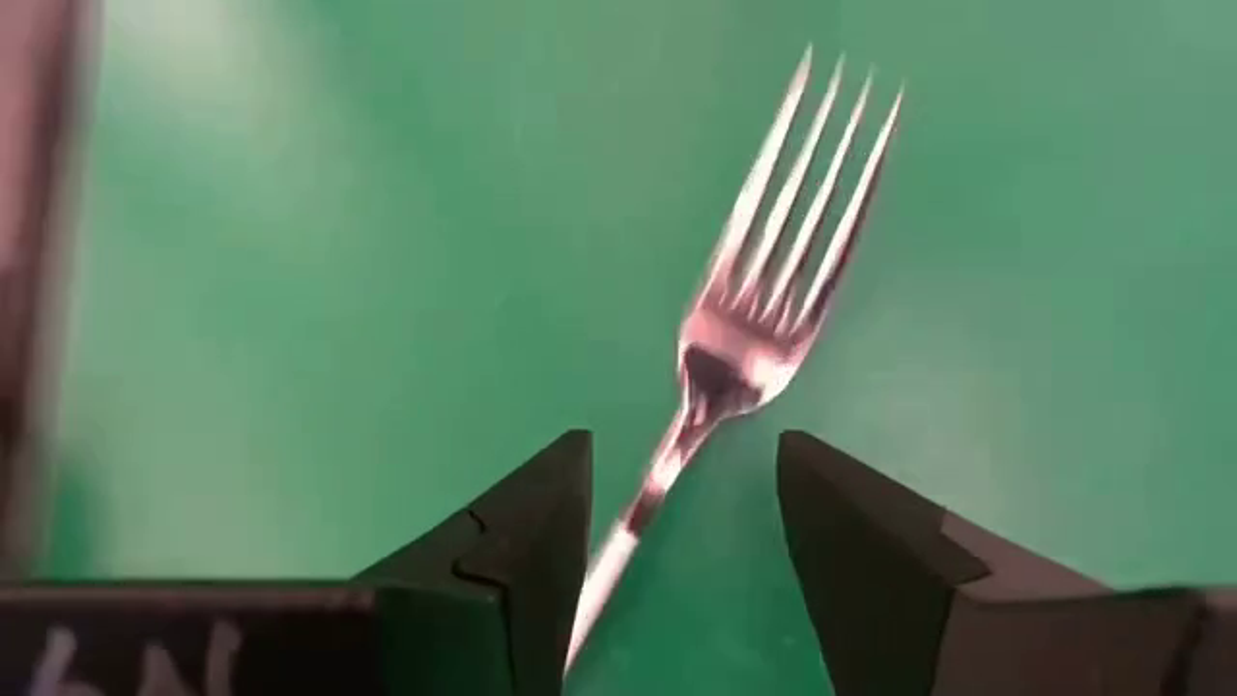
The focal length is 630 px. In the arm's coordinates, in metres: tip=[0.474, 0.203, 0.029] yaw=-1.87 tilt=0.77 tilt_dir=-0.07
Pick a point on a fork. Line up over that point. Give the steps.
Fork: at (748, 329)
Where the gripper would land: (697, 477)
Gap right in the image ≈ 0.012 m
Gap up in the image ≈ 0.030 m
Image right, in the arm's axes = (cos(yaw), sin(yaw)) = (cos(-1.87), sin(-1.87)) = (-0.295, -0.956)
Image up, in the arm's axes = (-sin(yaw), cos(yaw)) = (0.956, -0.295)
Move = gap right × image right + gap up × image up = 0.012 × (-0.295, -0.956) + 0.030 × (0.956, -0.295) = (0.025, -0.020) m
New position = tip + move = (0.474, 0.203) + (0.025, -0.020) = (0.499, 0.183) m
Length of the move = √(0.025² + (-0.020)²) = 0.032 m
Lined up before the move (within 0.02 m)? 0.032 ≥ 0.02, so no
